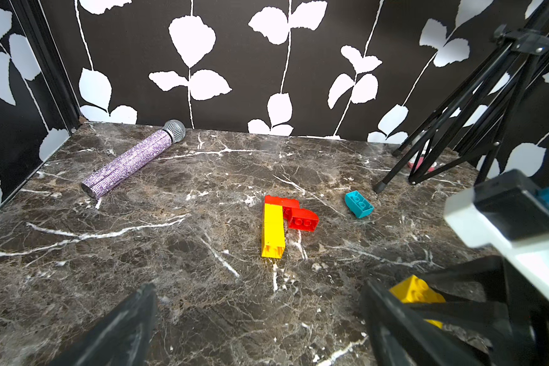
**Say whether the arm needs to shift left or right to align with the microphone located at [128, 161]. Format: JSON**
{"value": "left"}

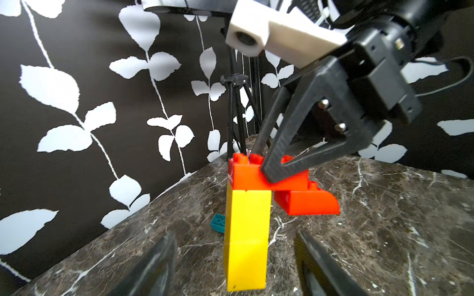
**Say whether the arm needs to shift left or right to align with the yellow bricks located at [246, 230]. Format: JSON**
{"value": "right"}

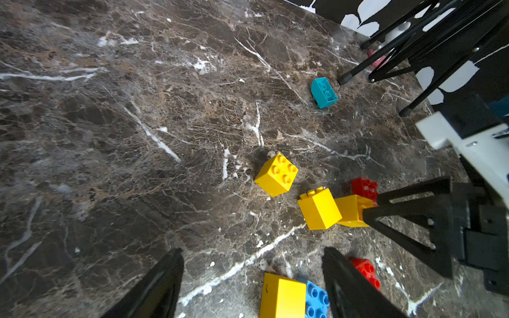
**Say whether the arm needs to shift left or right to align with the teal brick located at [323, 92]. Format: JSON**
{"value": "right"}

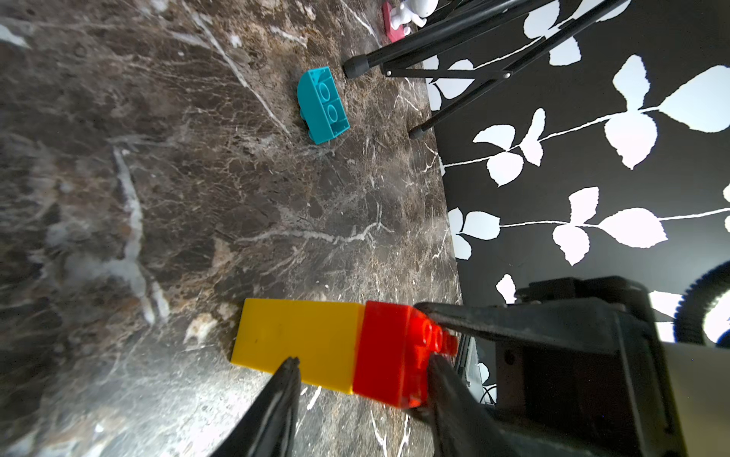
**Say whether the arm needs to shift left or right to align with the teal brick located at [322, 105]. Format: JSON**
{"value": "left"}

